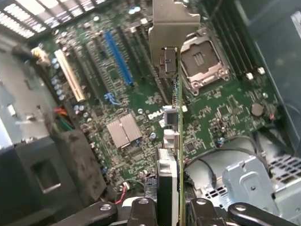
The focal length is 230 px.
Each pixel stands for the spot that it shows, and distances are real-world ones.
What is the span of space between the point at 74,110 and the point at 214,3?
282mm

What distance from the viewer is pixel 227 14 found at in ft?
1.17

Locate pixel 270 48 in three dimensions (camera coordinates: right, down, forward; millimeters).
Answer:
(177, -95, 324)

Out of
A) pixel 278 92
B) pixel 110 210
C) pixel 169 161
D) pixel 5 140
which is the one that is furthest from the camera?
pixel 278 92

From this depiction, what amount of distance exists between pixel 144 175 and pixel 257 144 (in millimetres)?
199

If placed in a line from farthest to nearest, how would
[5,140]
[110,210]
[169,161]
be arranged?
[5,140] → [169,161] → [110,210]

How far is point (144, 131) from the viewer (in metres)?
0.36

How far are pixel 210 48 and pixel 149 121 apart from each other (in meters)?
0.15

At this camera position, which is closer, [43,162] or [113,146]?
[43,162]

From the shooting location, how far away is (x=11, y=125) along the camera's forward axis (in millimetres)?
235

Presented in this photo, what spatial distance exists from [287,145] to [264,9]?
8.76 inches

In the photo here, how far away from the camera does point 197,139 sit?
362mm

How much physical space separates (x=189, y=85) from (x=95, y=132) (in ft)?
0.56

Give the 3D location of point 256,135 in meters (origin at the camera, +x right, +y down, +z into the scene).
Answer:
(0.179, 0.038, 0.372)

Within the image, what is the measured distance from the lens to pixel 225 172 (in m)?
0.29

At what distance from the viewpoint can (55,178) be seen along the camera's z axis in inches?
9.41

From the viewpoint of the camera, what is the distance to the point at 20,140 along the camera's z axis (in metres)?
0.24

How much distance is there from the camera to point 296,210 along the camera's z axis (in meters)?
0.28

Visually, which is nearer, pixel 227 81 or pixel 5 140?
pixel 5 140

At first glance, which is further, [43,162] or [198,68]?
[198,68]

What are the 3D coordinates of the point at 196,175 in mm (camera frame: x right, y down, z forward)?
(77, 105, 373)

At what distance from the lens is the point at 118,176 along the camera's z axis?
36.5cm

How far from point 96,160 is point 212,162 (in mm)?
189
